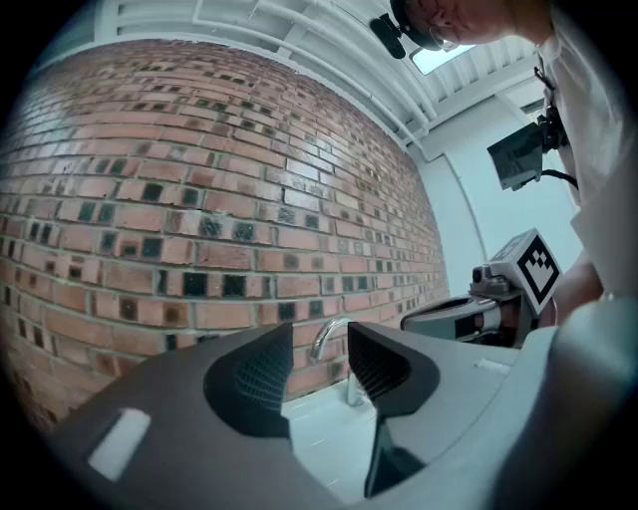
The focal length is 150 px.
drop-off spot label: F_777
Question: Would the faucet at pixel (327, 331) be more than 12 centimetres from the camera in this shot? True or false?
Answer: true

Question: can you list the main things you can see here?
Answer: brick wall, faucet, sink, grippers, a person, ceiling pipes

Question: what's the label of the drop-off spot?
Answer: F_777

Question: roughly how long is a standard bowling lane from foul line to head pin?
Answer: about 18 metres (60 feet)

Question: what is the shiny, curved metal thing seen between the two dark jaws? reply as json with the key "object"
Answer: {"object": "faucet"}

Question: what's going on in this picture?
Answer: a fisheye view from a gripper shows its dark jaws in front of a sink with a curved faucet by a brick wall, with a person leaning in on the right.

